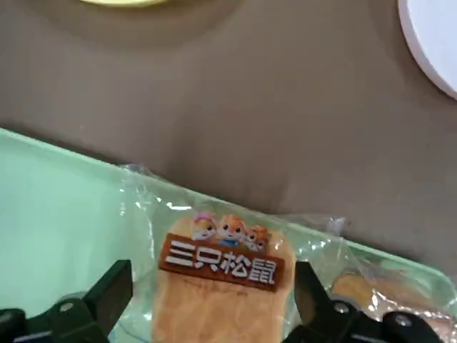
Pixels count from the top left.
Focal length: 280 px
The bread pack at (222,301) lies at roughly 15 cm from the camera.
